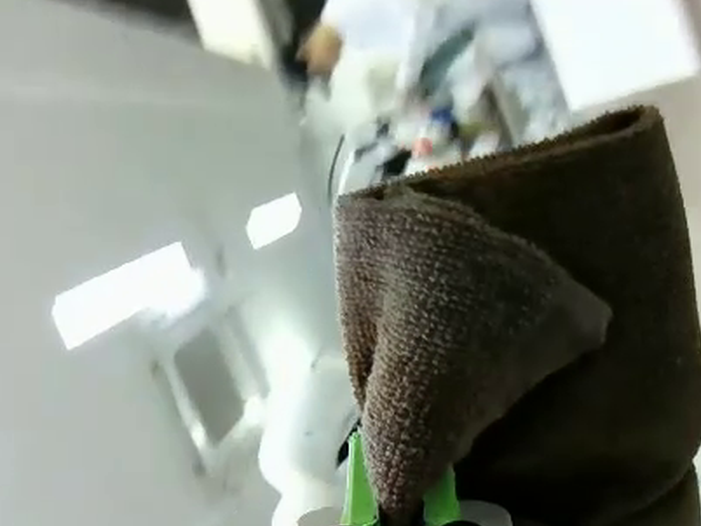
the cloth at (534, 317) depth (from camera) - 12 centimeters
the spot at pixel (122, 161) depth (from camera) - 311 centimeters
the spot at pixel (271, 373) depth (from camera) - 390 centimeters
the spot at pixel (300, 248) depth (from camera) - 526 centimeters
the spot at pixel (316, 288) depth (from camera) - 528 centimeters
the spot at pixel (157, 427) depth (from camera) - 261 centimeters
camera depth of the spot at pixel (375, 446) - 12 centimeters
